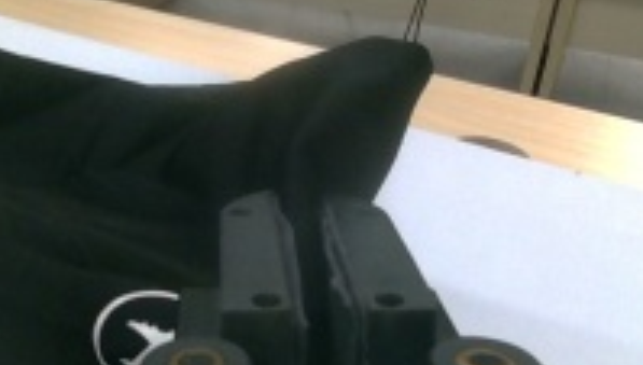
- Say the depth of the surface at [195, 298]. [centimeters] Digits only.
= 8.6
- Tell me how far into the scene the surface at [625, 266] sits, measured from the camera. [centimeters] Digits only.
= 30.0
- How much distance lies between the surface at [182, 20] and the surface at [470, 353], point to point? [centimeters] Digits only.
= 49.4
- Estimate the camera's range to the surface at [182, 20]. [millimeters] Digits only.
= 531
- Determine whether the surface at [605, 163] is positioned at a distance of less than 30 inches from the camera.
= yes
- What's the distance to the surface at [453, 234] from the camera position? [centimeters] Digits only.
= 31.1
